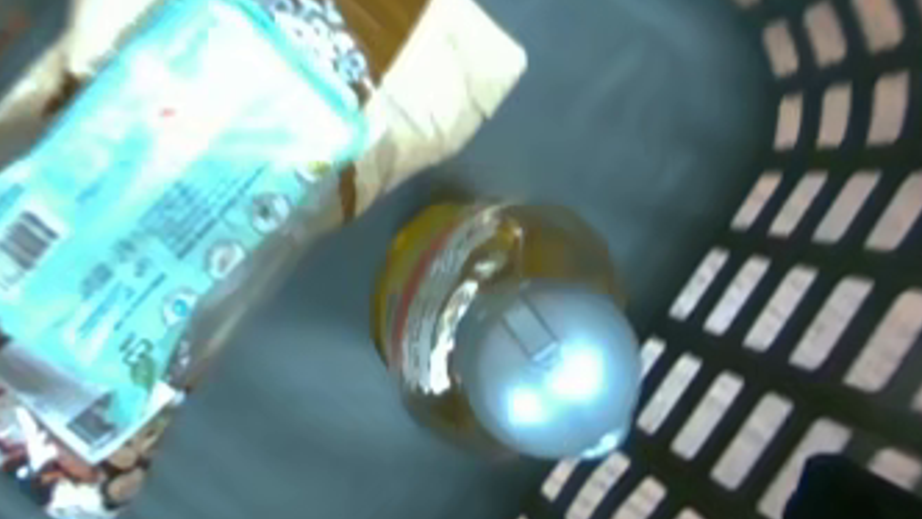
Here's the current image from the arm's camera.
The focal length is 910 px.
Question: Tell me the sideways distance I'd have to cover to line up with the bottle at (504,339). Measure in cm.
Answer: 2.8 right

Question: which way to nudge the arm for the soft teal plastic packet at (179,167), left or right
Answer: left

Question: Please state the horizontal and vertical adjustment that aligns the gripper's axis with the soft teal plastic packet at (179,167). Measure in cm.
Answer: 4.8 left and 4.2 down

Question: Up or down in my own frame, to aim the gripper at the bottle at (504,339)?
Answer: down

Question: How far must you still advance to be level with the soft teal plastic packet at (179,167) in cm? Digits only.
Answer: 16.7

